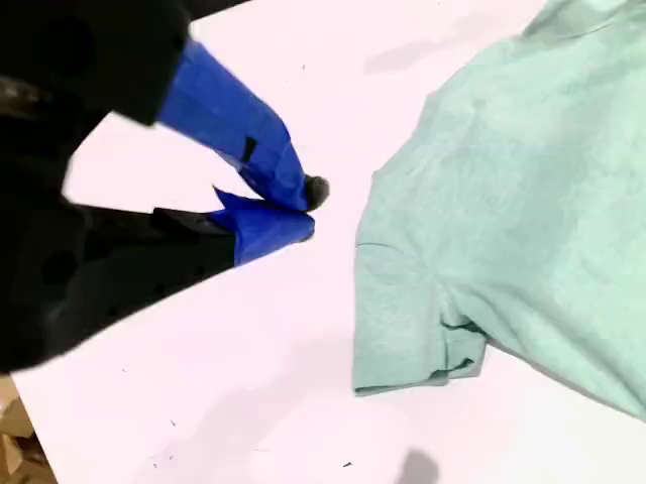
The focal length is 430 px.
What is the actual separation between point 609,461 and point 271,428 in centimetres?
14.7

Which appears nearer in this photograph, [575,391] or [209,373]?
[575,391]

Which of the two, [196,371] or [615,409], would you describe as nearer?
[615,409]

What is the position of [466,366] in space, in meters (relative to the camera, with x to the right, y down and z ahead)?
(0.049, 0.060, 0.179)

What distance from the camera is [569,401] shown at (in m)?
0.15

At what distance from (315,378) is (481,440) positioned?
3.34 inches

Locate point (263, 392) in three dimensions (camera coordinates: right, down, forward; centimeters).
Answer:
(-4.3, 9.4, 23.4)

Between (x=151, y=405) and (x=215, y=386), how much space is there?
0.06 metres

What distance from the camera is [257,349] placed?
25.0 cm

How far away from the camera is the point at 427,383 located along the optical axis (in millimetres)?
185

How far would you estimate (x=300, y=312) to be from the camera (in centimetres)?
24.4

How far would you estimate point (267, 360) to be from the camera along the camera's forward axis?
0.795ft

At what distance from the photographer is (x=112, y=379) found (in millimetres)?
319

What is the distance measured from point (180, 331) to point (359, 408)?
0.16m

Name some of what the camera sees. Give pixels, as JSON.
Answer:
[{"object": "tshirt", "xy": [525, 203]}]

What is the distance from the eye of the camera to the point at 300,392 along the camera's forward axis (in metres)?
0.22

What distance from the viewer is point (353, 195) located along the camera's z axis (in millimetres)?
260
